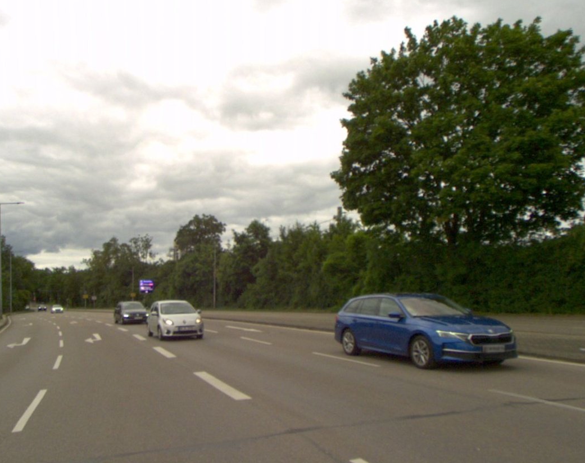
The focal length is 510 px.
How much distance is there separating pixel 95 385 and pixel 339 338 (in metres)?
6.03

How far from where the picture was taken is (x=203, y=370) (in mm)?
10891

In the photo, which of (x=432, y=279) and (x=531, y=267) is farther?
(x=432, y=279)

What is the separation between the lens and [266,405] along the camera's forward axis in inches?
286

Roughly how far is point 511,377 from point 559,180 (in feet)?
56.0

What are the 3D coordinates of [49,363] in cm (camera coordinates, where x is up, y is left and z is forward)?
(-354, 664, 1274)

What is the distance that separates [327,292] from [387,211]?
13255 mm

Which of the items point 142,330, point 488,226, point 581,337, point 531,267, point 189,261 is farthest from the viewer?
point 189,261

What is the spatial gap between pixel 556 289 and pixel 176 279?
54.4 m

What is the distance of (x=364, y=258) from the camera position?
1534 inches

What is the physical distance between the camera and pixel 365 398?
7.80 meters

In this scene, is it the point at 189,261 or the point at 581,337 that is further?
the point at 189,261

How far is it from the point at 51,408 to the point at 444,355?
6.90m

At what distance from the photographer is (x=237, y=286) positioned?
5639 cm

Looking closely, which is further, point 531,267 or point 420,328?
point 531,267

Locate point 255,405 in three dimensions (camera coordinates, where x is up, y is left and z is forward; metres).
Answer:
(-2.59, 0.58, 7.39)

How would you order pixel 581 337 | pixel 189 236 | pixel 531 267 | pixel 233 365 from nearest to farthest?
pixel 233 365 → pixel 581 337 → pixel 531 267 → pixel 189 236

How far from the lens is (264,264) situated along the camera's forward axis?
48.4 metres

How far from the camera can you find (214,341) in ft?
58.4

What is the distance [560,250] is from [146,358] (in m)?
19.2

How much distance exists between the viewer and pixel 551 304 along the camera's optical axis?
82.8ft

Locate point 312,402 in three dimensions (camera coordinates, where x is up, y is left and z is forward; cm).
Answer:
(-259, -27, 762)

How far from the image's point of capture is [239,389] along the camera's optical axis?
8.70 metres
